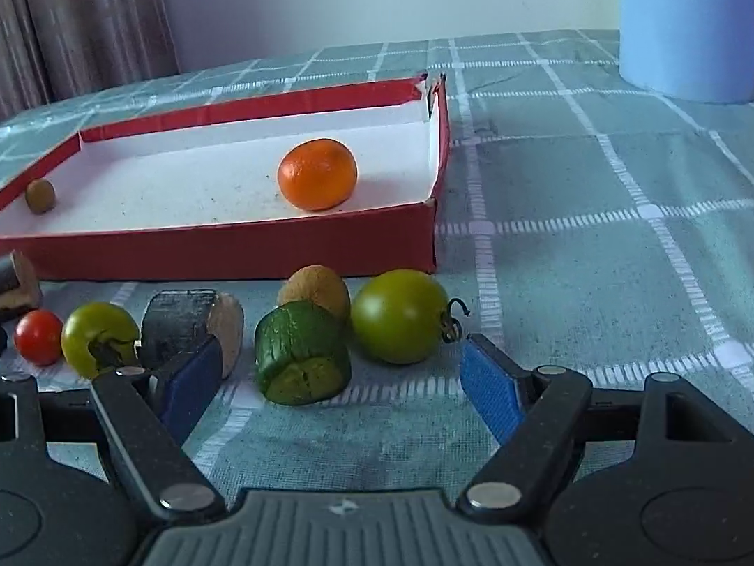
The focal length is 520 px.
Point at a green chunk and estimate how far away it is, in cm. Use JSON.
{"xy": [303, 363], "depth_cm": 16.6}
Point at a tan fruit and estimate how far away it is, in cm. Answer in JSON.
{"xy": [318, 284], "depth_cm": 20.0}
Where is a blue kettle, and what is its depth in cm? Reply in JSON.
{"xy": [690, 26], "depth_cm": 35.0}
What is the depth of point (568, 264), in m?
0.219
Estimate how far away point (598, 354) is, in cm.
16.8
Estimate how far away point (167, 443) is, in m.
0.068
